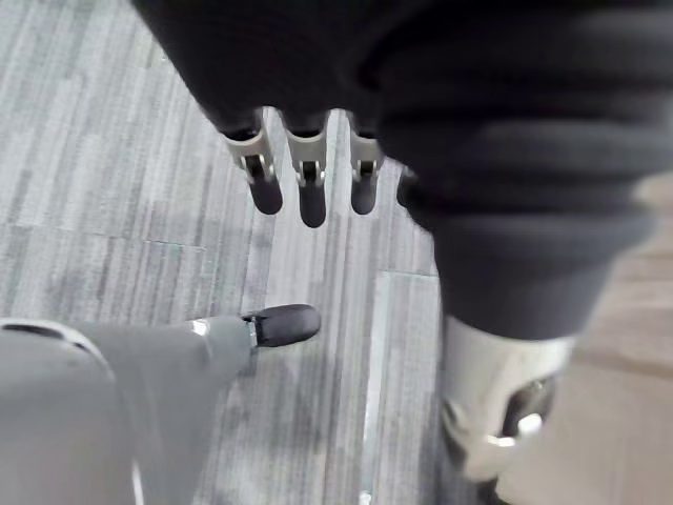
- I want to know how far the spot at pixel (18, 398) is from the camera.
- About 11.0 cm.
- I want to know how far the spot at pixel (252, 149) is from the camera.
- About 12.9 cm.
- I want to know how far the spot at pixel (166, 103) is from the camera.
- About 58.6 cm.
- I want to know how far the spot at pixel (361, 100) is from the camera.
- About 7.0 cm.
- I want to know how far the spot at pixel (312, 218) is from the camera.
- About 18.8 cm.
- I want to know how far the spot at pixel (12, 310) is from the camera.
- About 49.1 cm.
